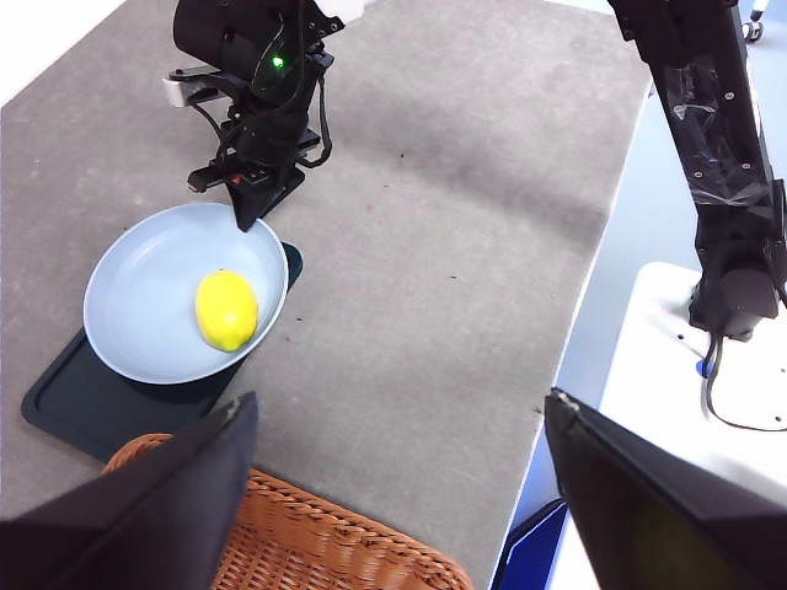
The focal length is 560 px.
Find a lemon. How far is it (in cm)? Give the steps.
Position in the image: (228, 309)
Edges: (226, 271), (226, 352)
Size in pixels = 352 - 271 = 81 px
Actual size ≈ 7.7 cm
Depth = focal length * actual size / size in pixels = 560 * 7.7 / 81 = 53.2 cm
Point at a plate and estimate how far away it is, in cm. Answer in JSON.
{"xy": [149, 289], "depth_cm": 58.6}
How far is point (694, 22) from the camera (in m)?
0.37
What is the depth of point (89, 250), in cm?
62.0
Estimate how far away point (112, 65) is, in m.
0.79
